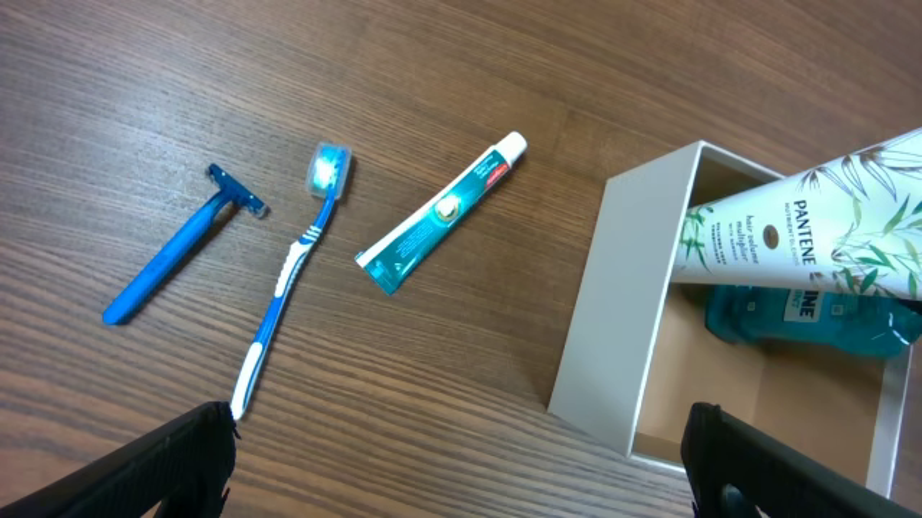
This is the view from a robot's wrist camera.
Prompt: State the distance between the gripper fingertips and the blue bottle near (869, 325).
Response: 11.2 inches

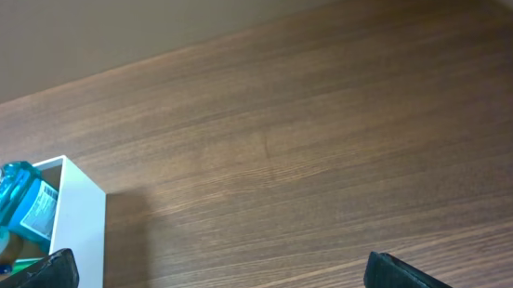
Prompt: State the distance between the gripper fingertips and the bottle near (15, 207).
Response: 12.9 inches

